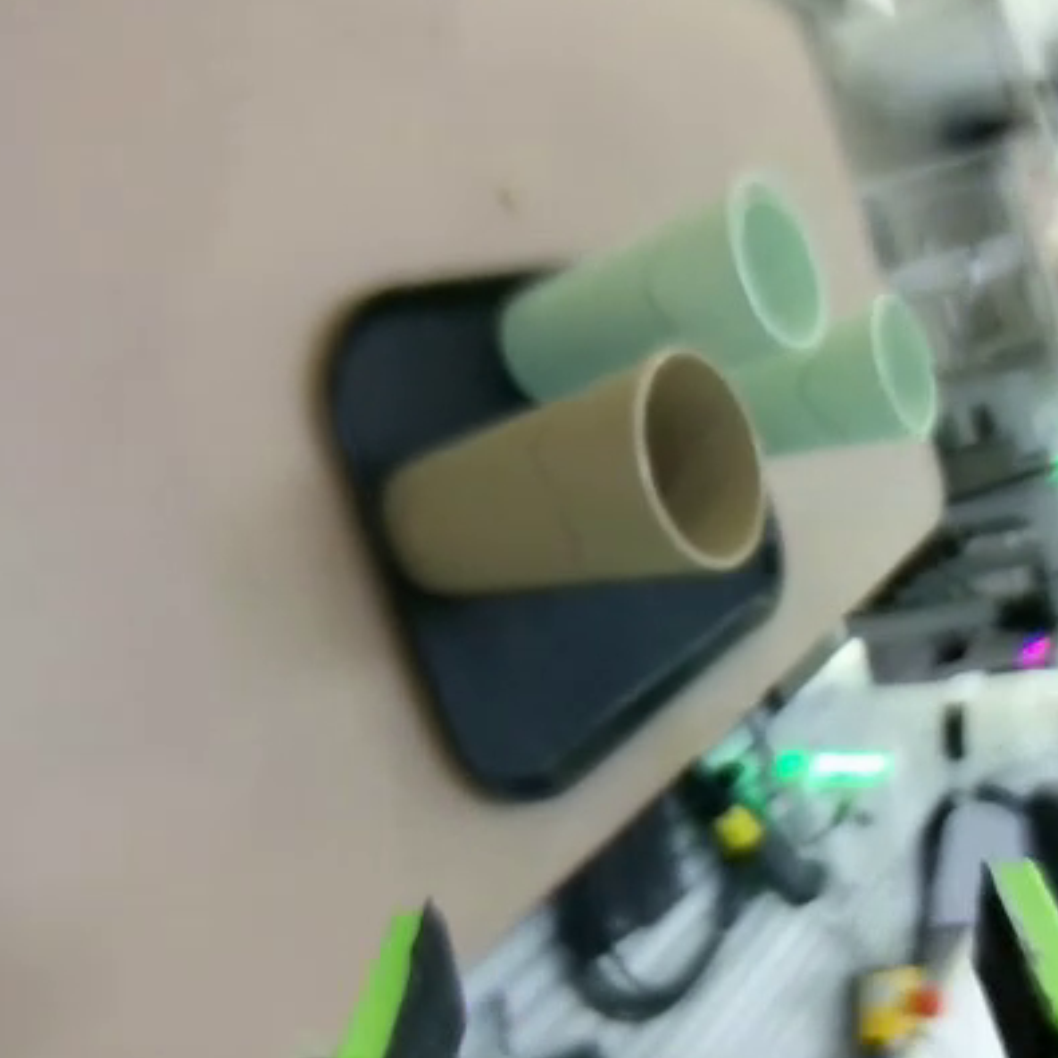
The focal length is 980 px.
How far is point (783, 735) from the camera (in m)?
0.96
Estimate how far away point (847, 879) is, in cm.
102.8
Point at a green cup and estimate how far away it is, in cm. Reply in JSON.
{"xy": [724, 282], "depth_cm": 43.2}
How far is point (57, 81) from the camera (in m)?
0.32
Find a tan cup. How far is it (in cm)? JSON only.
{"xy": [628, 478], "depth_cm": 34.6}
